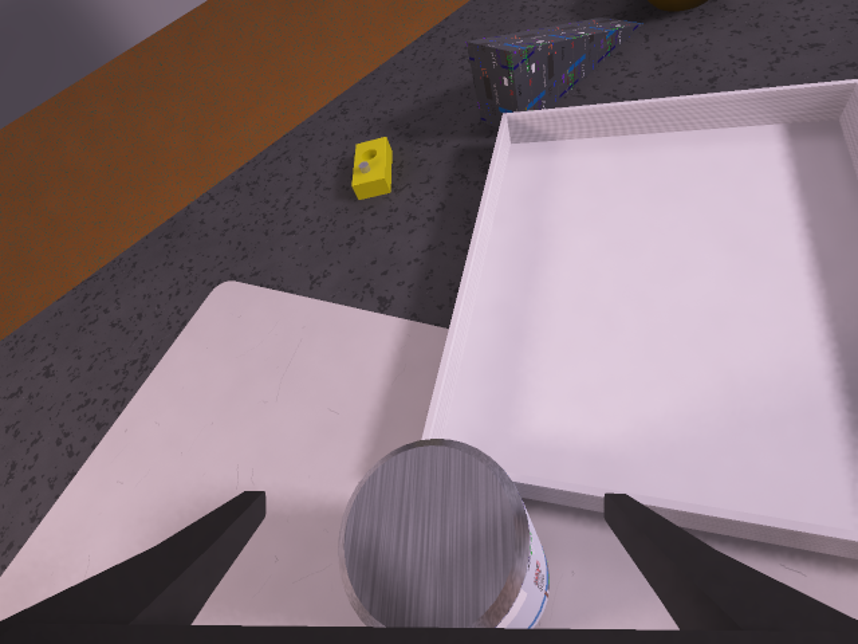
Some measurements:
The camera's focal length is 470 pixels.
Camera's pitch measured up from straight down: 37°
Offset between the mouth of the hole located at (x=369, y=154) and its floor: 0.7 centimetres
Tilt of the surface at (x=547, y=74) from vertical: 0°
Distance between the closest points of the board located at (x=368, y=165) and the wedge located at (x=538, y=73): 9.5 centimetres
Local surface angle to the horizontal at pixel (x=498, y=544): 0°
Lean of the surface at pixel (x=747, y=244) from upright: 90°
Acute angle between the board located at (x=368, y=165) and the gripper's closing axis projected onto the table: 88°
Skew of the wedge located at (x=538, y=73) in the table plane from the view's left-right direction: 44°
